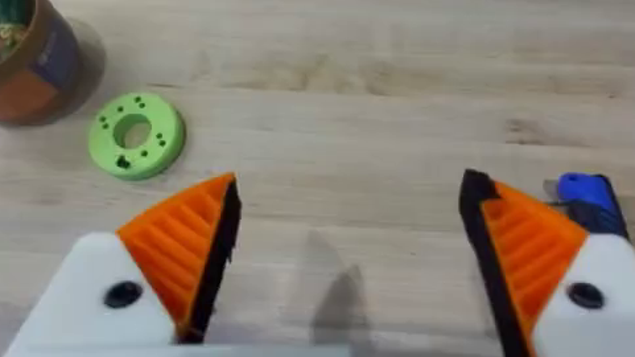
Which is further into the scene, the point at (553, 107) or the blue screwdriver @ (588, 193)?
point at (553, 107)
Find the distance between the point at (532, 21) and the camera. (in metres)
0.496
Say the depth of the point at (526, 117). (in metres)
0.462
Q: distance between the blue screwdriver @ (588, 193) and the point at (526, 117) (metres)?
0.101
